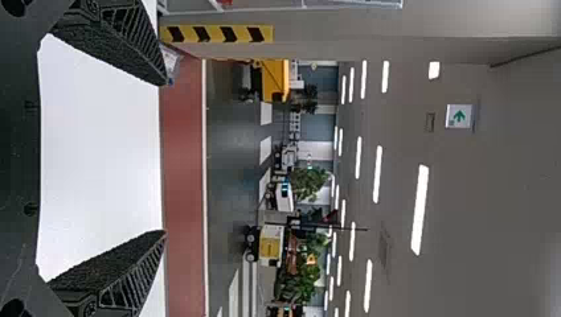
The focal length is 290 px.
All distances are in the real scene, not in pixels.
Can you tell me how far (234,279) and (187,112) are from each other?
10.454 ft

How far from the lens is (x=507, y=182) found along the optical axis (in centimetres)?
230.4

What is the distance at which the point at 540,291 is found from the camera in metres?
1.943

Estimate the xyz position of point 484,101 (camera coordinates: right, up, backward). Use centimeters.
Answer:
(190.5, 52.6, -264.8)

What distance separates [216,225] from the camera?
12.239 feet

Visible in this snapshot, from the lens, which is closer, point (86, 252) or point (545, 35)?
point (86, 252)

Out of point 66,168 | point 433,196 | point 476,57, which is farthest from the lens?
point 433,196

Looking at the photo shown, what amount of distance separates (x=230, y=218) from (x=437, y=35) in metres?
3.575

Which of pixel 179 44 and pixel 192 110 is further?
pixel 192 110

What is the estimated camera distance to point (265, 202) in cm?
753.5

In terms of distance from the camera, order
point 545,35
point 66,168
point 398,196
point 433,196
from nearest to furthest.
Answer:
point 66,168 → point 545,35 → point 433,196 → point 398,196

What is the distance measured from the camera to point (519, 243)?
84.45 inches

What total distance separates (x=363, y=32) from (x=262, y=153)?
214.09 inches

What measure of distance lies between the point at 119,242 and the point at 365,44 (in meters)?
2.075

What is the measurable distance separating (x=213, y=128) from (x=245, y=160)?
6.166ft

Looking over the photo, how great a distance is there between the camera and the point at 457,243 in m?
3.014

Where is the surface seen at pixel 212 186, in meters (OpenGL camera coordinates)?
(-0.839, -0.365, -3.522)

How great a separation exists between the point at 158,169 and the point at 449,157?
3510mm

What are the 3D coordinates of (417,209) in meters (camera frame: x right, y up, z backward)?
(1.920, -0.733, -4.007)

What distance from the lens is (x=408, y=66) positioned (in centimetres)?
475.4

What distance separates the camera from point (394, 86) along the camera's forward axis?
216.57 inches

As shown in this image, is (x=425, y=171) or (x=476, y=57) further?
(x=425, y=171)

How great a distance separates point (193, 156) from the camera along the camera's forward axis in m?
2.951
